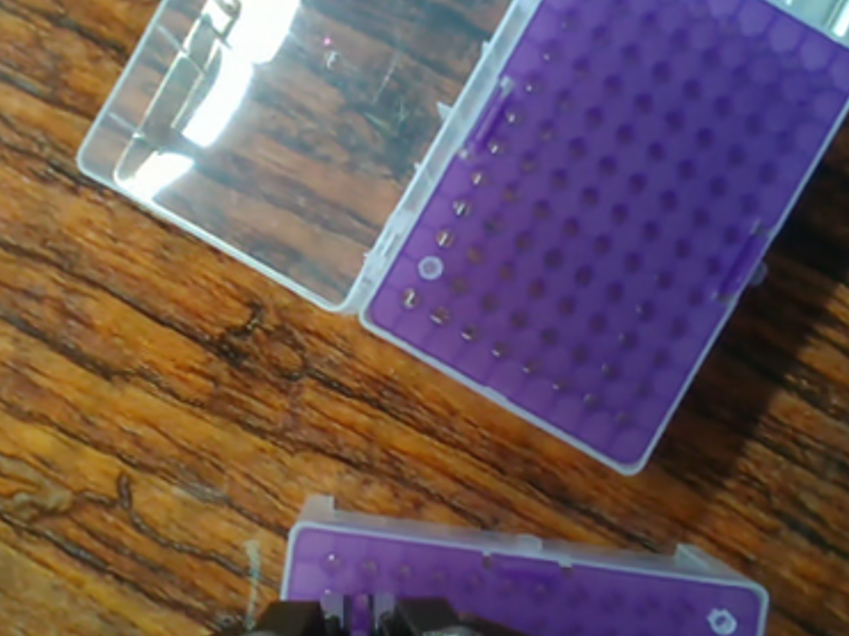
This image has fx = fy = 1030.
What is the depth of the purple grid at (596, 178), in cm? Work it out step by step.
Real size ≈ 7.8 cm
Endpoints: (486, 116), (755, 269)
Size in pixels = √((755 − 486)² + (269 − 116)²) = 309 px
Depth = focal length × real size ÷ size in pixels = 1030 × 7.8 ÷ 309 = 26.0 cm
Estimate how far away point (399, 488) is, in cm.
30.5
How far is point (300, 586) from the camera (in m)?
0.260
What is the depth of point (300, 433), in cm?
30.4
